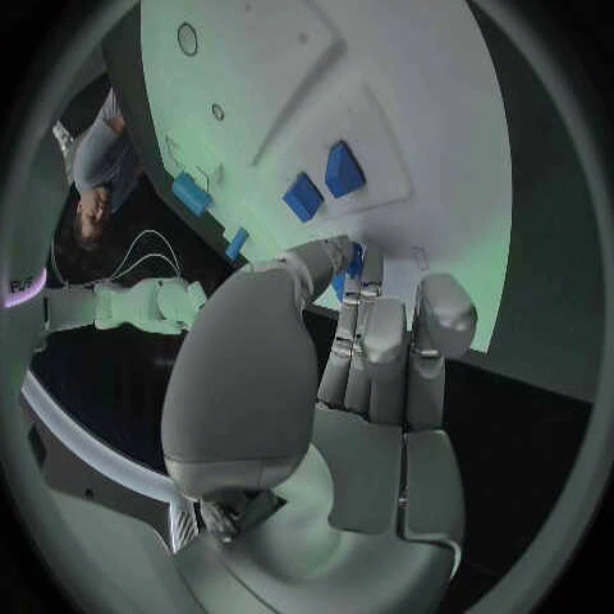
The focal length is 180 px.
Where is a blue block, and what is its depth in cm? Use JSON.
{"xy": [344, 175], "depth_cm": 7.6}
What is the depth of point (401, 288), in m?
0.16
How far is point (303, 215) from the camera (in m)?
0.11
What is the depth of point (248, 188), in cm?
16.6
